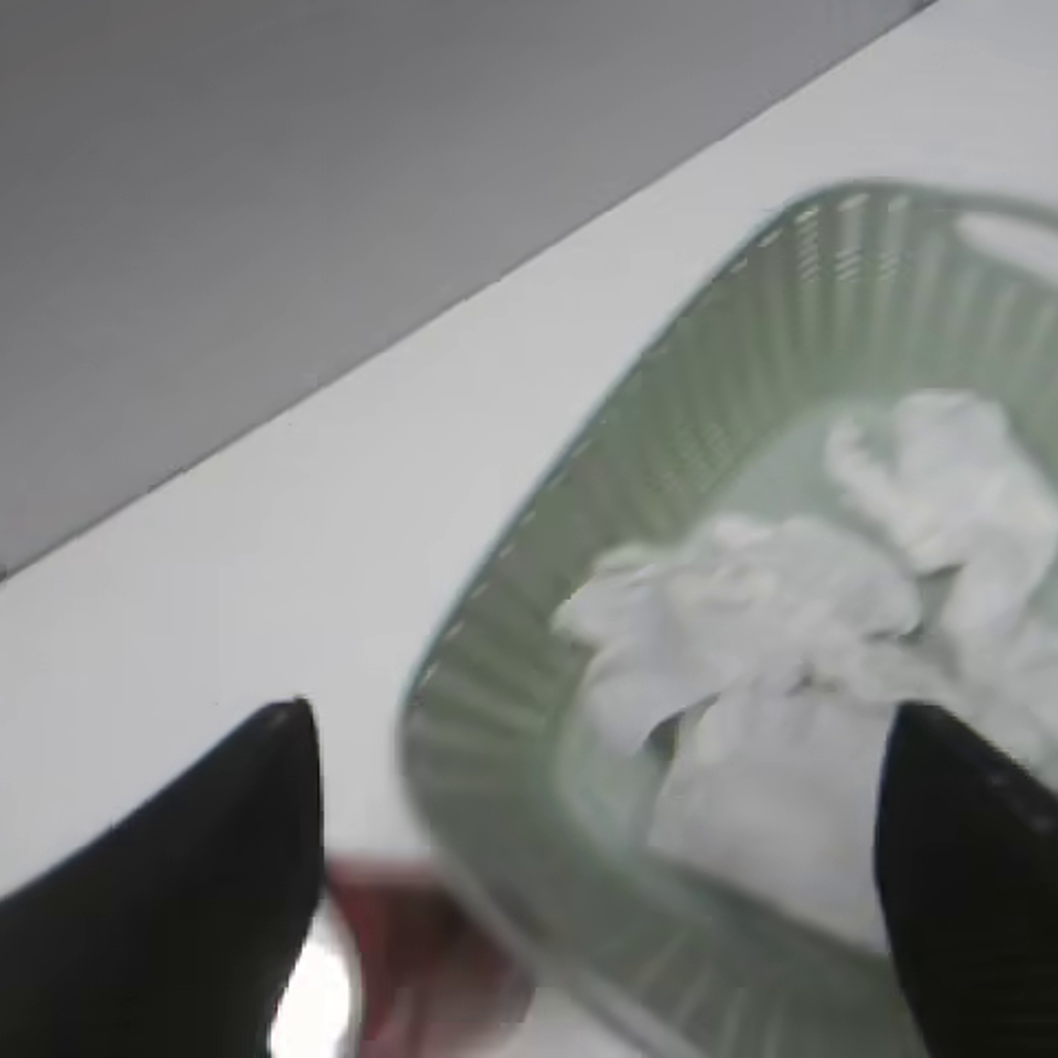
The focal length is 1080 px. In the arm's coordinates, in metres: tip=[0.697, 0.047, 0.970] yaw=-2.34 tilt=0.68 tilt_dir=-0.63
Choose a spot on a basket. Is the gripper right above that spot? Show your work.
Basket: at (862, 298)
Spot straight below the gripper: (661, 827)
Offset right in the image ≈ 0.059 m
Offset up in the image ≈ 0.138 m
Image right, in the arm's axes = (cos(yaw), sin(yaw)) = (cos(-2.34), sin(-2.34)) = (-0.696, -0.718)
Image up, in the arm's axes = (-sin(yaw), cos(yaw)) = (0.718, -0.696)
Move = offset right × image right + offset up × image up = 0.059 × (-0.696, -0.718) + 0.138 × (0.718, -0.696) = (0.058, -0.138) m
Target = tip + move = (0.697, 0.047) + (0.058, -0.138) = (0.755, -0.091) m
Length of the move = √(0.058² + (-0.138)²) = 0.150 m
Lined up (within 0.02 m)? 0.150 ≥ 0.02, so no
